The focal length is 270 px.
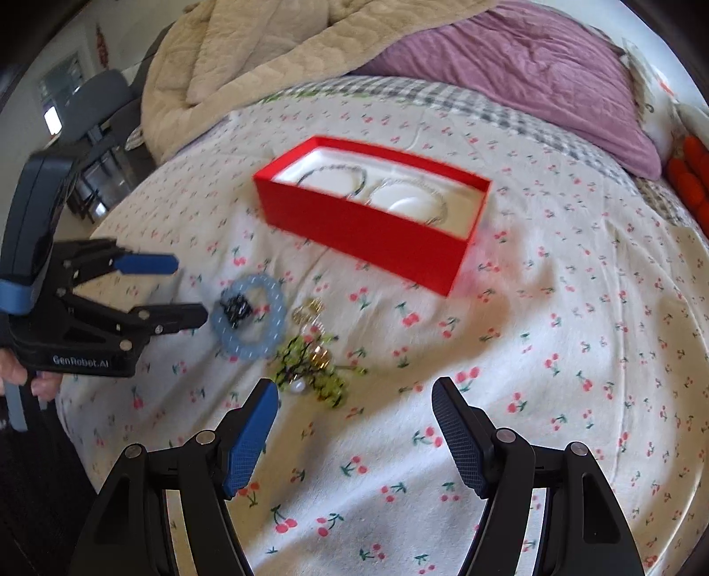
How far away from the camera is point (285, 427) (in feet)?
0.497

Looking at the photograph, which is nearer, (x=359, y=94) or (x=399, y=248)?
(x=399, y=248)

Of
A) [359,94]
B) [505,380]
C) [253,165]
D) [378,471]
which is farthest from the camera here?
[359,94]

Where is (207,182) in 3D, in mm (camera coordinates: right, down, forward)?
(-198, -174, 298)

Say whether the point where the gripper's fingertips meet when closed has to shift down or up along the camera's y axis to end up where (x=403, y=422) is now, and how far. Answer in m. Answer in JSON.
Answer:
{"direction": "down", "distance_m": 0.023}

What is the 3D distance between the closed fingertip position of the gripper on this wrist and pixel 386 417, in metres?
0.026

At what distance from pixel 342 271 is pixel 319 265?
0.063 feet

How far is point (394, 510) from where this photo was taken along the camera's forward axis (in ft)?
0.385

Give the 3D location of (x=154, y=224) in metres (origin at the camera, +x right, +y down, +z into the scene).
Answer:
(-0.259, -0.114, 0.271)

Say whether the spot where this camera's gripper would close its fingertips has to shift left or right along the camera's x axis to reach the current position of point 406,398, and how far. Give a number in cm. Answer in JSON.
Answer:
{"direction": "right", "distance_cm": 2.7}

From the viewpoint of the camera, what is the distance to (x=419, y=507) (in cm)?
11.8

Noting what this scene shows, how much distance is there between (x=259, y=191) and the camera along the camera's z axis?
0.682 ft

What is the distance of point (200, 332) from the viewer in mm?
188

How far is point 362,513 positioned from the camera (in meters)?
0.117

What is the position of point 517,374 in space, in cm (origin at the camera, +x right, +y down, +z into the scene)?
(10.7, 4.1, 15.4)

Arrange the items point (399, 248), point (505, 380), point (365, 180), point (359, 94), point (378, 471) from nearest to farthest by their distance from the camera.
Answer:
point (378, 471)
point (505, 380)
point (399, 248)
point (365, 180)
point (359, 94)

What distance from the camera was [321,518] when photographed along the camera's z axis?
118 mm

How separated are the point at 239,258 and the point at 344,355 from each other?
0.422ft

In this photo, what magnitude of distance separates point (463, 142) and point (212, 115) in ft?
1.736

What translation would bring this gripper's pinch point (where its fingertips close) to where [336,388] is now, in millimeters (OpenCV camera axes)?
(-12, 10, 34)

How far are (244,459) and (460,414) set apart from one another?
7.3 cm

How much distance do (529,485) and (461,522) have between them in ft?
0.310

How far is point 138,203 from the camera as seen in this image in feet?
1.087

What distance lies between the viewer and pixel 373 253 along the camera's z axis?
0.198 metres

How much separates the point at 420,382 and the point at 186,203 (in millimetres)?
337

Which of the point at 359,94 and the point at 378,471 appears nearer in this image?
the point at 378,471

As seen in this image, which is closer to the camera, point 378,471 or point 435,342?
point 378,471
